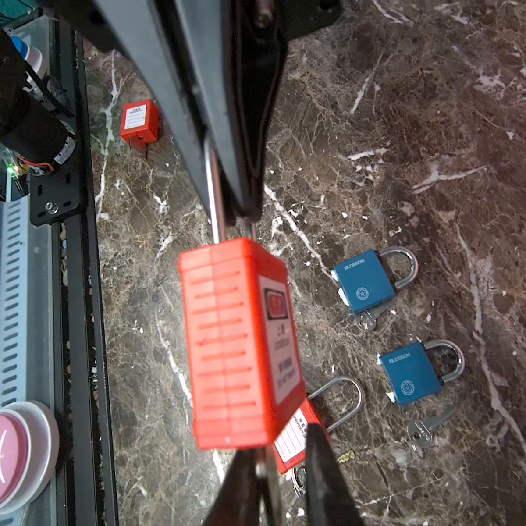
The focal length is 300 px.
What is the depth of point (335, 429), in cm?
24.6
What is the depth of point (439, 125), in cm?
30.7
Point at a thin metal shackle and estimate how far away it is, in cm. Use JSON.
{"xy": [388, 250], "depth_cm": 27.2}
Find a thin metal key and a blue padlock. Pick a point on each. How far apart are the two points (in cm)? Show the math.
Thin metal key: pixel (420, 428), depth ≈ 23.4 cm
Blue padlock: pixel (408, 366), depth ≈ 23.7 cm
Difference across the image ≈ 4.6 cm
Depth difference = 23.7 - 23.4 = 0.3 cm
Distance = √(difference across the image² + depth difference²) = √(4.6² + 0.3²) = 4.6 cm
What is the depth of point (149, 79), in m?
0.083
